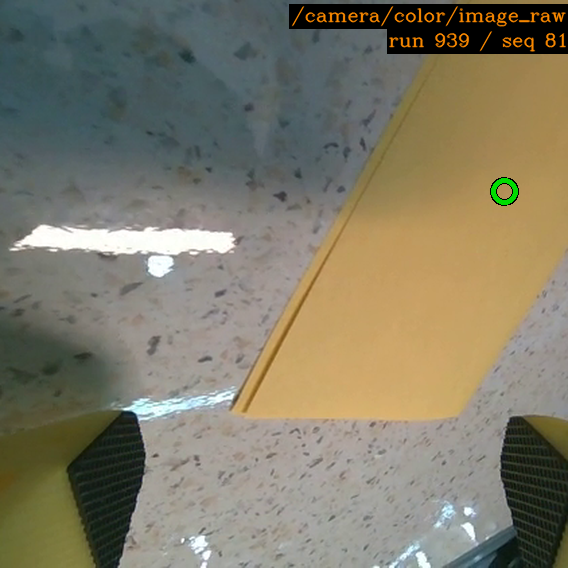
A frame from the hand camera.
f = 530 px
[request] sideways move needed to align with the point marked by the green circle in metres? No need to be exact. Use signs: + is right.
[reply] 0.05
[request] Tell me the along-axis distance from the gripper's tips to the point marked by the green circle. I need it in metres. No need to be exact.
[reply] 0.06
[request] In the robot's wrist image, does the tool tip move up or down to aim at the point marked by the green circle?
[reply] up
